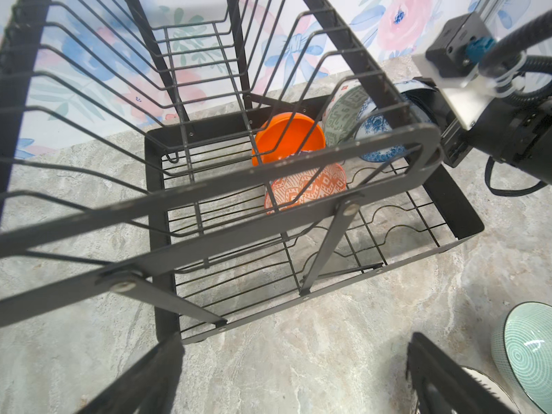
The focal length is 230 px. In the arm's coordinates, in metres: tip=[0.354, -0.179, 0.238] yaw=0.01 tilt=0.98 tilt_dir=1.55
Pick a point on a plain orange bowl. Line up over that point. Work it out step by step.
Plain orange bowl: at (267, 137)
Spot straight below the gripper: (285, 350)
Gap right in the picture ≈ -0.028 m
Gap up in the picture ≈ 0.235 m
Picture right, in the arm's axes = (cos(yaw), sin(yaw)) = (cos(0.01), sin(0.01)) = (1.000, 0.010)
Picture up, in the arm's axes = (-sin(yaw), cos(yaw)) = (-0.010, 1.000)
Move = gap right * picture right + gap up * picture up = -0.028 * (1.000, 0.010) + 0.235 * (-0.010, 1.000) = (-0.030, 0.235) m
New position = tip + move = (0.354, -0.179) + (-0.030, 0.235) = (0.324, 0.056) m
Length of the move = sqrt((-0.030)^2 + 0.235^2) = 0.237 m
Lined up to begin with (within 0.02 m)? 0.237 >= 0.02, so no
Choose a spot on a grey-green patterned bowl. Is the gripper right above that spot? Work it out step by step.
Grey-green patterned bowl: at (548, 358)
Spot straight below the gripper: (285, 350)
Gap right in the picture ≈ 0.330 m
Gap up in the picture ≈ -0.013 m
Picture right, in the arm's axes = (cos(yaw), sin(yaw)) = (cos(0.01), sin(0.01)) = (1.000, 0.010)
Picture up, in the arm's axes = (-sin(yaw), cos(yaw)) = (-0.010, 1.000)
Move = gap right * picture right + gap up * picture up = 0.330 * (1.000, 0.010) + (-0.013) * (-0.010, 1.000) = (0.330, -0.010) m
New position = tip + move = (0.354, -0.179) + (0.330, -0.010) = (0.684, -0.189) m
Length of the move = sqrt(0.330^2 + (-0.010)^2) = 0.330 m
Lined up (within 0.02 m)? 0.330 >= 0.02, so no
